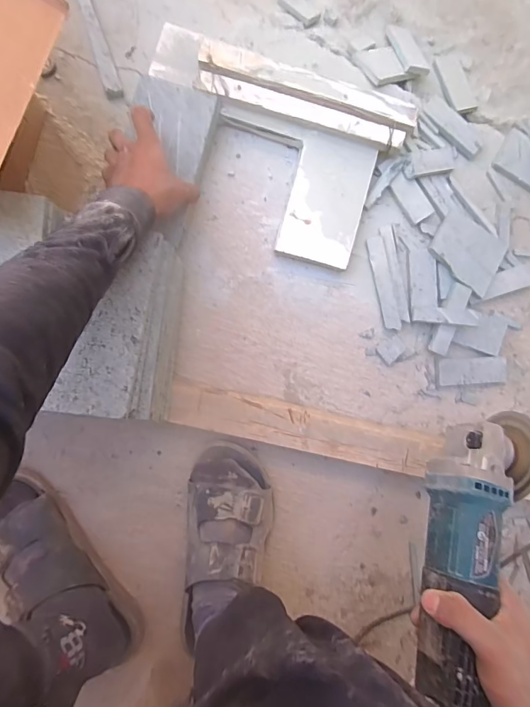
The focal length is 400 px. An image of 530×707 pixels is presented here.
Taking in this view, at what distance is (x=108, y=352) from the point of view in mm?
399

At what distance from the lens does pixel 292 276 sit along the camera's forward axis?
0.55m

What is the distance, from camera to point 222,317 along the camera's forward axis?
542 millimetres

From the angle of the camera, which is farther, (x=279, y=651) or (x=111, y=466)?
(x=111, y=466)

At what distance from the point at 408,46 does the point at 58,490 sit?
81.8 cm

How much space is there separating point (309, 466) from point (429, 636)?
236 mm

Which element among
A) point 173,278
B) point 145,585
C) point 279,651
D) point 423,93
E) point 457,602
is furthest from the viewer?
point 423,93

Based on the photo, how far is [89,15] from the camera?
526mm

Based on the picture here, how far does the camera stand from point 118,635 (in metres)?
0.48

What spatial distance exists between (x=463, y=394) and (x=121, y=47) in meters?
0.67

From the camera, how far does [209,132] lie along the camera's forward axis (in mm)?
504

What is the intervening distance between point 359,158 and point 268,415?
366 mm

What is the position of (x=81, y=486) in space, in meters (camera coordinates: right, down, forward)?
(-0.233, 0.169, 0.529)

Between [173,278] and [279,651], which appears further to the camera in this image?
[173,278]

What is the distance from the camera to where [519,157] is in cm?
56.9

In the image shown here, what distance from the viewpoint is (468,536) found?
0.36m

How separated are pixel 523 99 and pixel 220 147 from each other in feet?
1.66

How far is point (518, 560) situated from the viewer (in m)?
0.57

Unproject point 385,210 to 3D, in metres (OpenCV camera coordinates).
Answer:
(0.171, -0.202, 0.555)

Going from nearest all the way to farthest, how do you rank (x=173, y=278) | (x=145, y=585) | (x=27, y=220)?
(x=27, y=220)
(x=173, y=278)
(x=145, y=585)

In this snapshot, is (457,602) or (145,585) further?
(145,585)

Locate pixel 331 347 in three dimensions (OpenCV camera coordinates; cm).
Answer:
(9.2, -0.9, 55.6)

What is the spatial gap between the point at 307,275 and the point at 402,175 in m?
0.19
